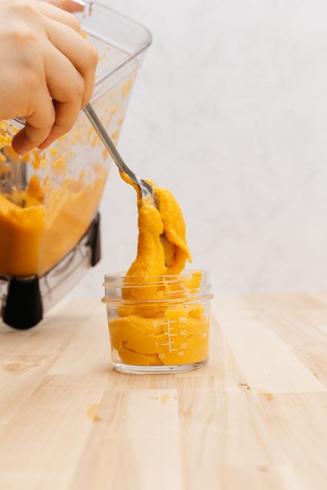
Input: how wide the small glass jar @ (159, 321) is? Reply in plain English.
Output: About 2.3 in.
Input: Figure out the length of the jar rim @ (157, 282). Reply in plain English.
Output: Somewhere around 2.4 in.
